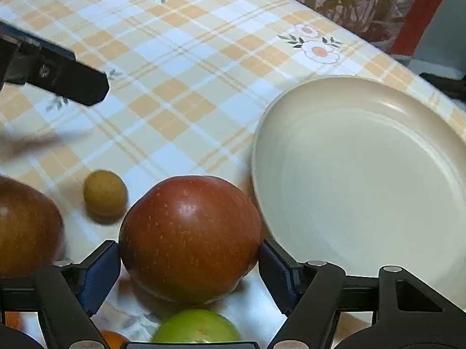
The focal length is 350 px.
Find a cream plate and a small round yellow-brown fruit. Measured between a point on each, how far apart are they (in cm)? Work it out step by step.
Cream plate: at (438, 139), depth ≈ 23.3 cm
Small round yellow-brown fruit: at (104, 192), depth ≈ 19.6 cm
Difference across the image ≈ 25.7 cm
Depth difference = 23.3 − 19.6 = 3.7 cm
Distance = √(difference across the image² + depth difference²) = √(25.7² + 3.7²) = 26.0 cm
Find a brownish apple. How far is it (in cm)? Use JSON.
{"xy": [3, 224], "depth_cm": 14.3}
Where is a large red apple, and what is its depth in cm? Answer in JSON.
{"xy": [190, 237], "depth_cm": 12.4}
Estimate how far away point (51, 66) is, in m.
0.13
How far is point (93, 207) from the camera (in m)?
0.20
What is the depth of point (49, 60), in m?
0.13
